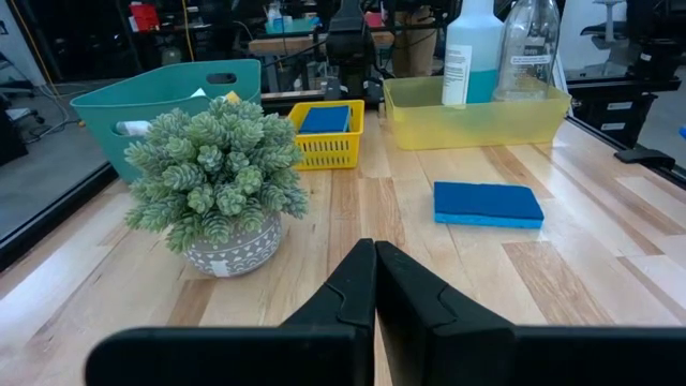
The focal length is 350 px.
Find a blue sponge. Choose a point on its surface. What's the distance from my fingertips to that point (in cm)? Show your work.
Where the fingertips would meet: pixel (377, 257), depth ≈ 11.0 cm
Blue sponge: pixel (473, 204), depth ≈ 36.3 cm
Ahead = object depth − fingertip depth = 36.3 − 11.0 = 25.3 cm
Right of the fingertips ≈ 12.4 cm
Down from the fingertips ≈ -1.1 cm
Total distance = √(ahead² + right² + down²) = √(25.3² + 12.4² + (-1.1)²) = 28.2 cm
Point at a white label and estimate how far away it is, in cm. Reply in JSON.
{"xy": [458, 54], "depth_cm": 54.1}
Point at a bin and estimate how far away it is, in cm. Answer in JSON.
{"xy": [115, 106], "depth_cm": 40.0}
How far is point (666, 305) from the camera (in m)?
0.254
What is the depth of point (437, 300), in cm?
6.6
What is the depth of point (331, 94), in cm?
72.9
